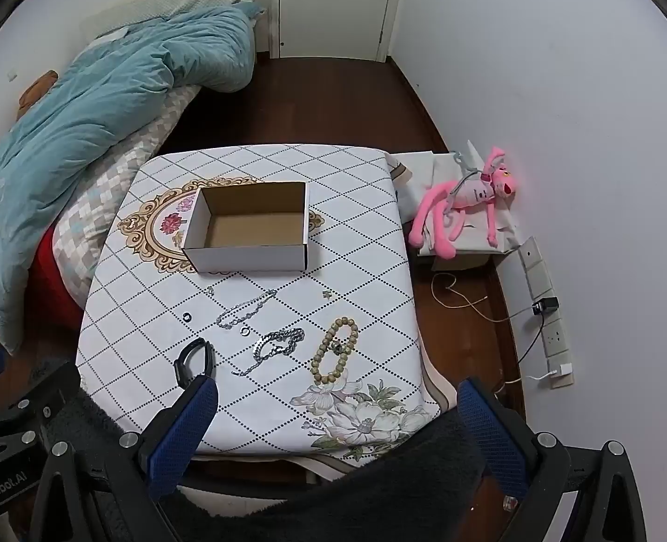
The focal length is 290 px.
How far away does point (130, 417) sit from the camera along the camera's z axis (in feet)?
0.991

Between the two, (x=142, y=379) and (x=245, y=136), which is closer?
(x=142, y=379)

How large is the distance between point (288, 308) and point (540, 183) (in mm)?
757

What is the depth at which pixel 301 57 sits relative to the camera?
1.838 meters

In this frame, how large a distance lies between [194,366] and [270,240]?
0.741ft

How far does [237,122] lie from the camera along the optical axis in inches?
51.92

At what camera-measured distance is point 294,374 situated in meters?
0.362

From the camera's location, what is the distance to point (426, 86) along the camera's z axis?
131.7 centimetres

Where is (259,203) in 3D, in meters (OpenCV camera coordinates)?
(-0.123, -0.113, 0.461)

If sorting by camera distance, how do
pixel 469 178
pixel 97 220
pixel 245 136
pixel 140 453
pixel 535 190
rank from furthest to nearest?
pixel 245 136, pixel 469 178, pixel 535 190, pixel 97 220, pixel 140 453

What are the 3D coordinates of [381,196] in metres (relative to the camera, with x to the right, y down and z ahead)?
(0.089, -0.141, 0.522)

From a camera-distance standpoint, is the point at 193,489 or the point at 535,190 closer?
the point at 193,489

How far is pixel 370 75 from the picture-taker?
171.7 centimetres

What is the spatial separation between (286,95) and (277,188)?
140.8 centimetres

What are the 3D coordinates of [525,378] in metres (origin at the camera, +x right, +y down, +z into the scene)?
(0.593, 0.318, 0.697)

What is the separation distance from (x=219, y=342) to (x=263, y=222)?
0.209 metres

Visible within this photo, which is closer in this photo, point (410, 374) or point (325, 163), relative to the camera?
point (410, 374)

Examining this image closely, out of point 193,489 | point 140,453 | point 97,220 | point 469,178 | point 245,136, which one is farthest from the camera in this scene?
point 245,136

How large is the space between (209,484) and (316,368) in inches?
9.58

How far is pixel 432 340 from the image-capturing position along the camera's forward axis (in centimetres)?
84.6

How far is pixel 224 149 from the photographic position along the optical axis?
1.852 ft

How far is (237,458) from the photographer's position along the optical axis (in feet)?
1.105

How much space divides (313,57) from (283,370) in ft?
7.777
